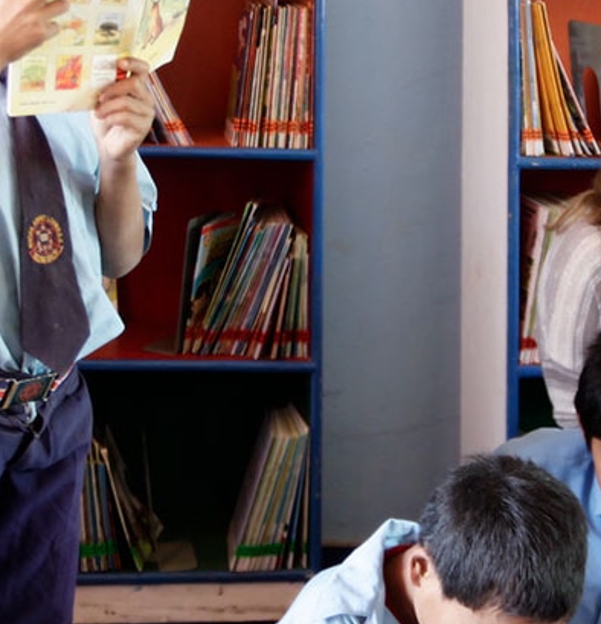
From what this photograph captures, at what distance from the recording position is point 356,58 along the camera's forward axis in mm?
3582

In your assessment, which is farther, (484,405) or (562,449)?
(484,405)

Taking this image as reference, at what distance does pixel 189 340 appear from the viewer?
3.28 metres

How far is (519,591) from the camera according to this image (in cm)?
153

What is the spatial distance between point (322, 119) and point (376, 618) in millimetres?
1797

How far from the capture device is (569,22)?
3.42m

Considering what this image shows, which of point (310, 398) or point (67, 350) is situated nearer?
point (67, 350)

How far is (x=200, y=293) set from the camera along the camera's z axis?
3.29 metres

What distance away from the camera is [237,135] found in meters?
3.27

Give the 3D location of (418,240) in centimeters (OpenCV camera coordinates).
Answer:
(29, -18, 365)

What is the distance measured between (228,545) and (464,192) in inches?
40.8

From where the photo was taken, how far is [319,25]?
126 inches

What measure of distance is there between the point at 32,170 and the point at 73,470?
38 centimetres

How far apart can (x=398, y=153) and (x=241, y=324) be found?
2.12 ft

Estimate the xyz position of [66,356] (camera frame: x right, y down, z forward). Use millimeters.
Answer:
(-275, 52, 1715)

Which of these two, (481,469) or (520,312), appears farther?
(520,312)

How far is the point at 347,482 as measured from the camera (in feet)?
12.1

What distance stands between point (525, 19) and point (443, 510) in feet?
6.00

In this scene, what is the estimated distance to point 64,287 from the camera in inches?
67.3

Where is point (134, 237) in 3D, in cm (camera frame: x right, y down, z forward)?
(-21, -9, 186)

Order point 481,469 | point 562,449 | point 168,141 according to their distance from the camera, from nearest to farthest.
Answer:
point 481,469 < point 562,449 < point 168,141

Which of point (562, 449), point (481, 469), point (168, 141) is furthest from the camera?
point (168, 141)

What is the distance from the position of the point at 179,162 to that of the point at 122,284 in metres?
0.33
